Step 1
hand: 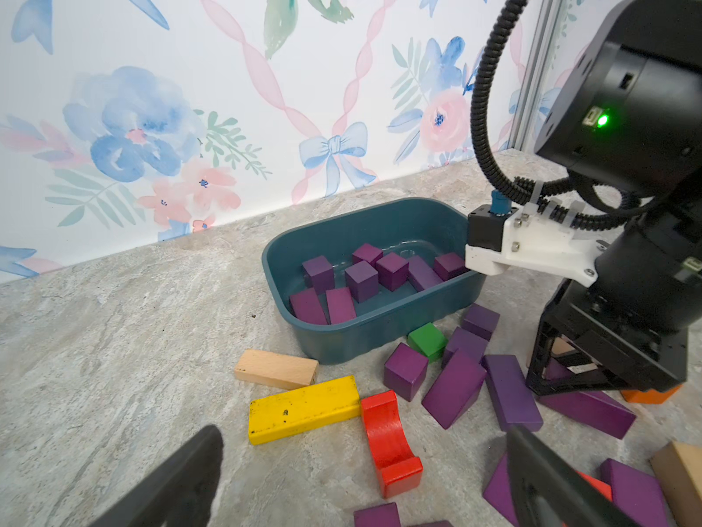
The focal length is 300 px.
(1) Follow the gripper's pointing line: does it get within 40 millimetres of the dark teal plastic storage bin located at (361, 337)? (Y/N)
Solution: N.
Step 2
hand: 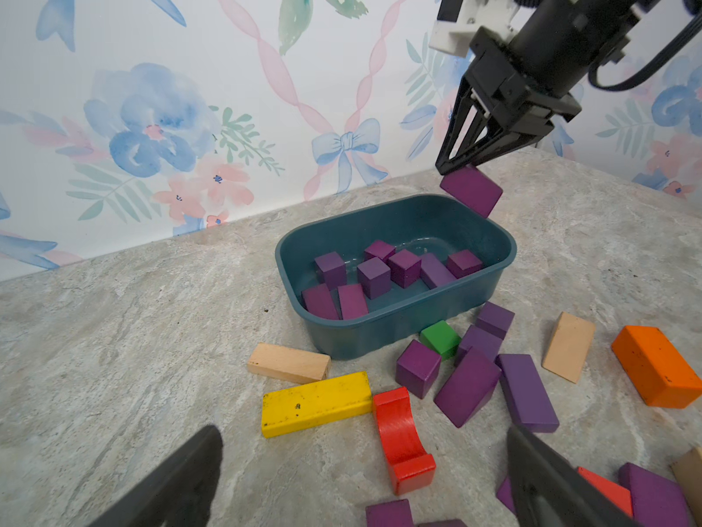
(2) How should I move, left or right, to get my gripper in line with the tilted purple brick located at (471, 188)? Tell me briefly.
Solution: Right, I think.
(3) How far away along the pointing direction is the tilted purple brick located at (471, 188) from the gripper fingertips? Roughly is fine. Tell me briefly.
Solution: Close to 225 millimetres.
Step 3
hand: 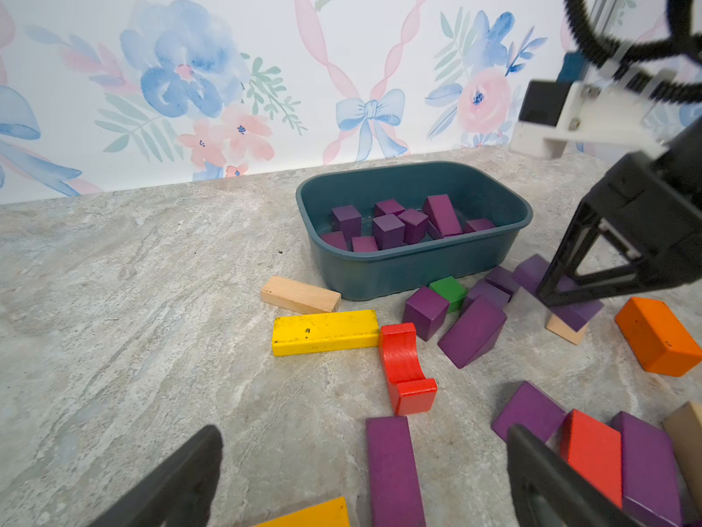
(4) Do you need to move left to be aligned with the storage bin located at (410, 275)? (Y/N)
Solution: N.
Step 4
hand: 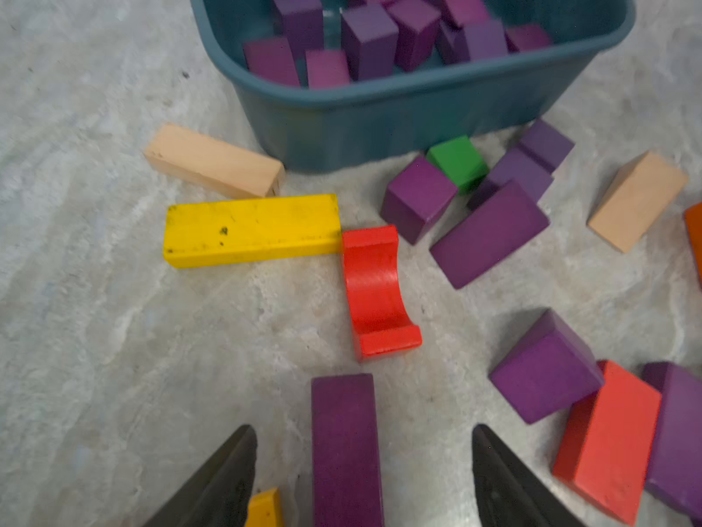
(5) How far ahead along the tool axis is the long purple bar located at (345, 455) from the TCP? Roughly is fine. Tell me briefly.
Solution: Approx. 14 millimetres.
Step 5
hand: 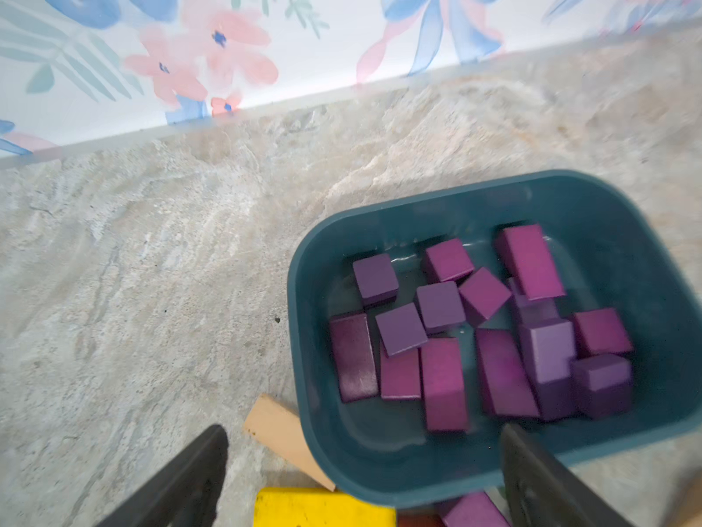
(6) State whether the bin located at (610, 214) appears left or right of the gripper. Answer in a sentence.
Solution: Pretty sure it's right.
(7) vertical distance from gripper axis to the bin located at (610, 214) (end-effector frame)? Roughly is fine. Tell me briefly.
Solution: 25 millimetres up in the wrist view.
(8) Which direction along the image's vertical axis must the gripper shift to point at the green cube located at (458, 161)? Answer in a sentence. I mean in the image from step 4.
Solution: The gripper should go up.
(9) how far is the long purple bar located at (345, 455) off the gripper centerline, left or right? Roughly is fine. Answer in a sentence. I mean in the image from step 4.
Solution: I'd say 8 millimetres left.
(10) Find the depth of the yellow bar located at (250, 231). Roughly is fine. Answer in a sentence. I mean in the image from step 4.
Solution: It's 154 millimetres away.
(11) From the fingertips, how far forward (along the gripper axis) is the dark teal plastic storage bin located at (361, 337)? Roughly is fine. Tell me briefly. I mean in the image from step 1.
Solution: Looks like 147 millimetres.
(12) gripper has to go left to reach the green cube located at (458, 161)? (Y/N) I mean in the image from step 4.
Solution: N.
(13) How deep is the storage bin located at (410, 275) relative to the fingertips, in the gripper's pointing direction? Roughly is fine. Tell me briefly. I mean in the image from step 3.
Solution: About 189 millimetres.
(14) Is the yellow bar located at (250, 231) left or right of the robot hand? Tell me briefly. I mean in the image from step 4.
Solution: Left for the yellow bar located at (250, 231).
